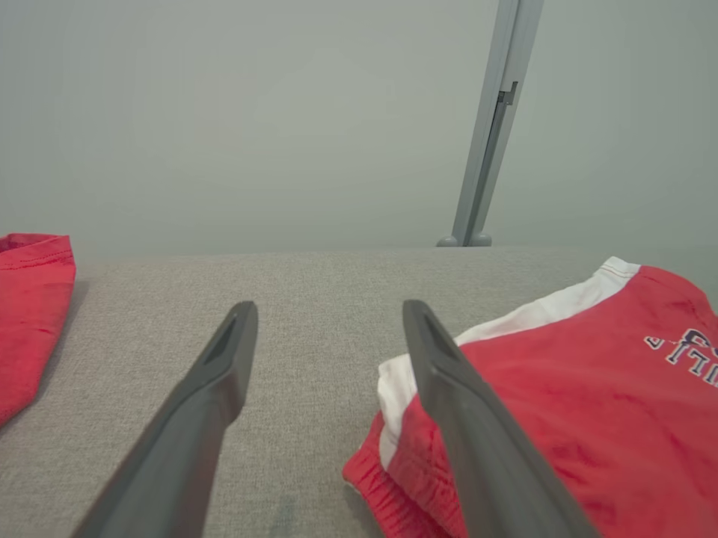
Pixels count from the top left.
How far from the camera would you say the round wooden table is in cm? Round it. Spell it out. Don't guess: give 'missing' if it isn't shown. missing
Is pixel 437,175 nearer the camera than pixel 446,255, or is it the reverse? pixel 446,255
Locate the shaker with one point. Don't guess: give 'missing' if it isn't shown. missing
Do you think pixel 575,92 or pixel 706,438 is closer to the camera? pixel 706,438
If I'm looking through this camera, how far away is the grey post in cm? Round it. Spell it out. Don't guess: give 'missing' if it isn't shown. sixty-seven centimetres
